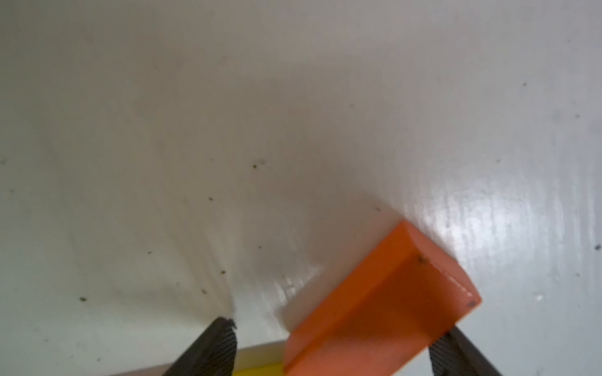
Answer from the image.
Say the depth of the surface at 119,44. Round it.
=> About 8 cm from the camera.
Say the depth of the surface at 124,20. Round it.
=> About 7 cm from the camera.
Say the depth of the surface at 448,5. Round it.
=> About 6 cm from the camera.
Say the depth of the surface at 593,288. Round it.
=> About 9 cm from the camera.
